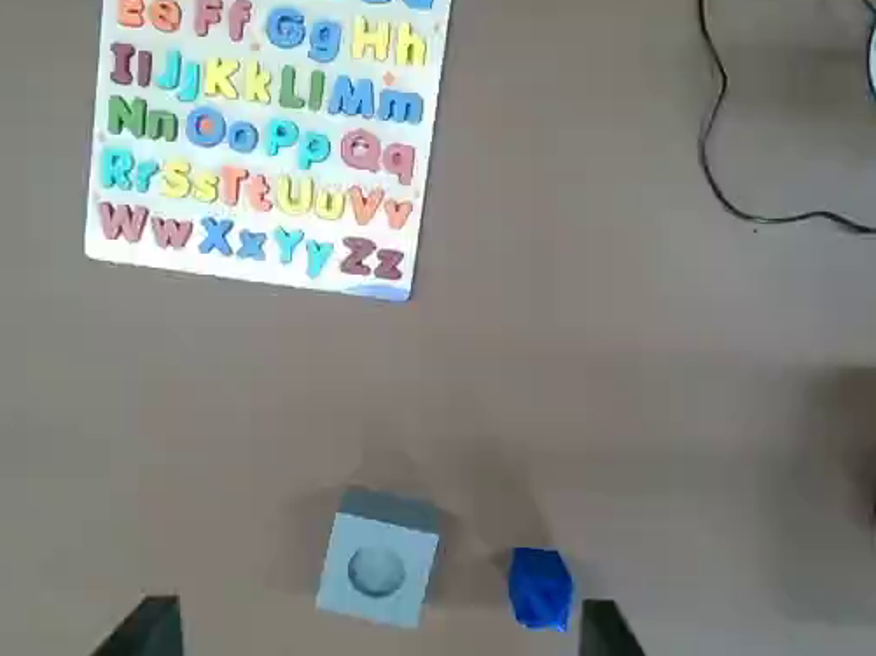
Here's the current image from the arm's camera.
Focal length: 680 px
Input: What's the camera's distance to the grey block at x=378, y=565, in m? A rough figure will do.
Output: Somewhere near 0.60 m.
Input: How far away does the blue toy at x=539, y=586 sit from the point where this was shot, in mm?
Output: Depth: 588 mm.
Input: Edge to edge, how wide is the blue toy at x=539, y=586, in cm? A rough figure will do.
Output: Maybe 6 cm.
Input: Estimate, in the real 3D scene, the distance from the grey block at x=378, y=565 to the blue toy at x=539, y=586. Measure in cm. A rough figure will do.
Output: Somewhere around 14 cm.
